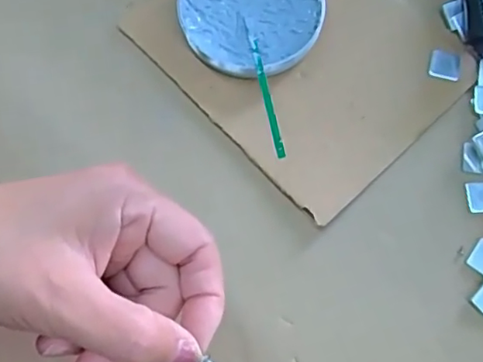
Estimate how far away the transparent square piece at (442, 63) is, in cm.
38.3
